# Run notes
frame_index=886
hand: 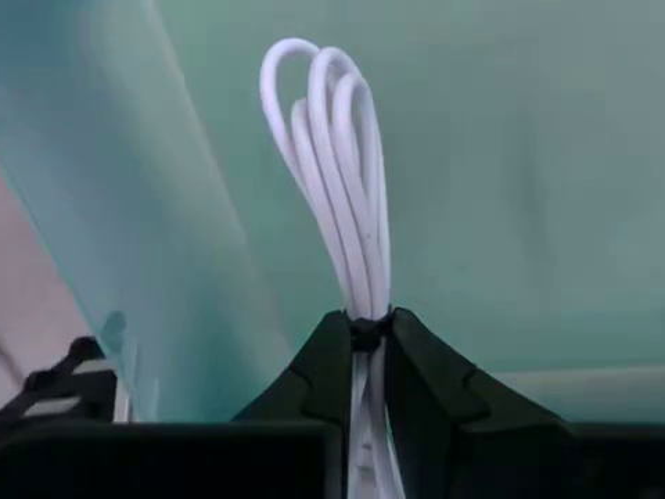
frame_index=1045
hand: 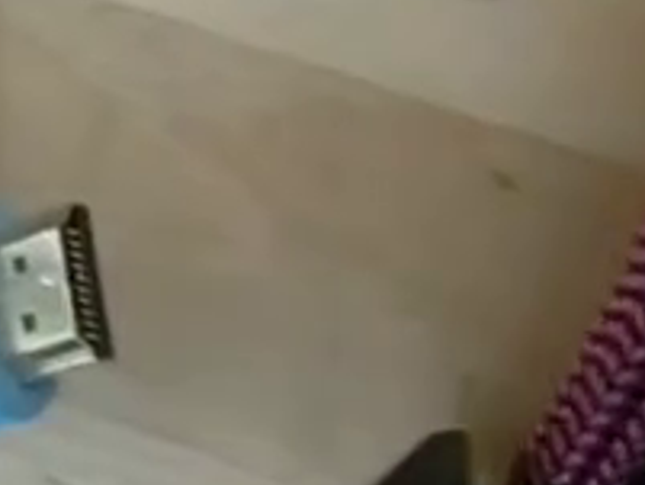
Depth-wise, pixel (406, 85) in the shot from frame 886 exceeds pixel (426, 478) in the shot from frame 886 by 5.9 cm.
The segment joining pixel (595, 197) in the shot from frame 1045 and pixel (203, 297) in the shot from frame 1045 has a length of 4.4 cm.
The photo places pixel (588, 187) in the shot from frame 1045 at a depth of 10.0 cm.
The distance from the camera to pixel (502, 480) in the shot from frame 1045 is 11.2 cm.
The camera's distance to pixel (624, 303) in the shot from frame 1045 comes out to 8.9 cm.
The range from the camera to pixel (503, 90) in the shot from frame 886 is 12.2 cm.
